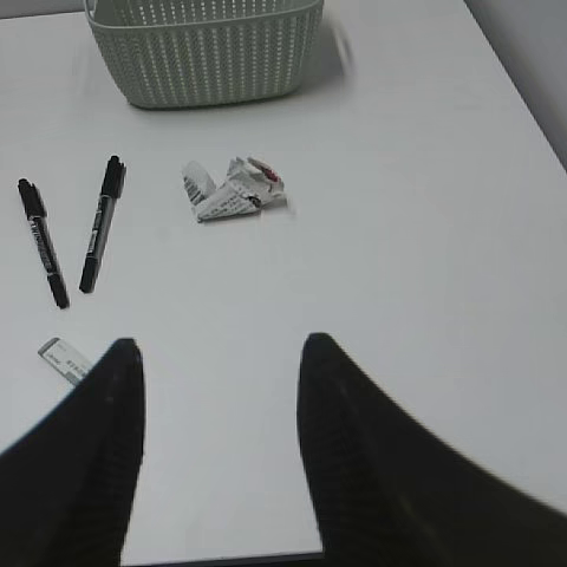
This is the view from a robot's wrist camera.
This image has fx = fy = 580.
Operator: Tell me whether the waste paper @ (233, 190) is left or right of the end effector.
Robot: right
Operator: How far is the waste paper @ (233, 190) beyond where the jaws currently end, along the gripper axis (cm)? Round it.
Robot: 32
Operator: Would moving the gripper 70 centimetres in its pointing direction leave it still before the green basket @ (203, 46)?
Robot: no
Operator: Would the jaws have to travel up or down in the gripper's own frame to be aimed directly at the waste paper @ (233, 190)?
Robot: down
